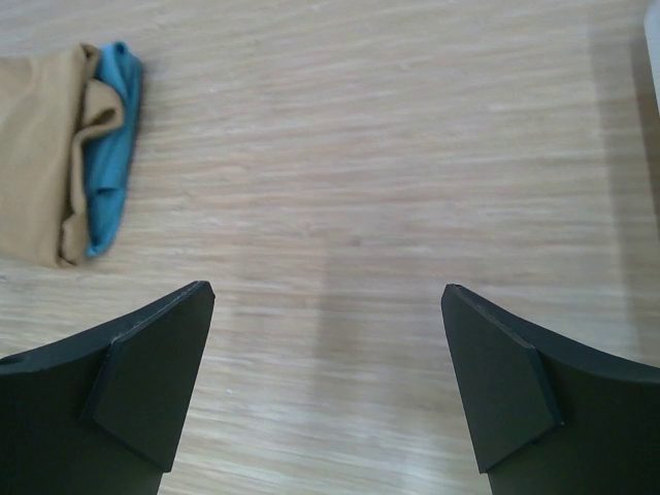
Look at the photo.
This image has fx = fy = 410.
Sideways distance, fingertips to the tan cloth at (54, 107)?
left by 0.216 meters
Tool tip moves 0.1 meters along its heading. Still short of the tan cloth at (54, 107) afterwards?
yes
